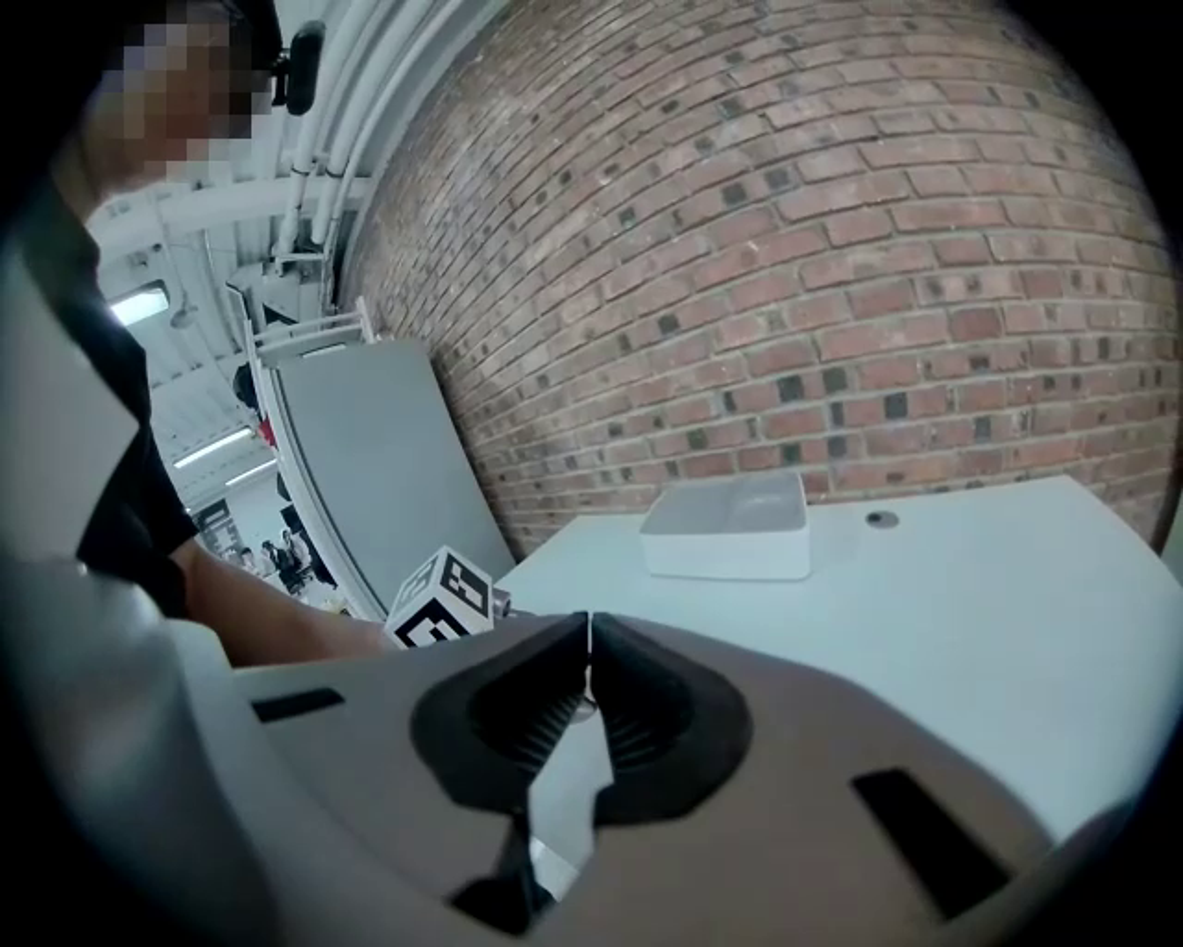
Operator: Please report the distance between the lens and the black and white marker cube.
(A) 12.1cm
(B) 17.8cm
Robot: B
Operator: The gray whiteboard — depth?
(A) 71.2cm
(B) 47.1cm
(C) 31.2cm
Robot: A
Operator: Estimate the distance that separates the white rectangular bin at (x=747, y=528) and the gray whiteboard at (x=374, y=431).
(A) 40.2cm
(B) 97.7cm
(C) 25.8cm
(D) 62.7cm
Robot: B
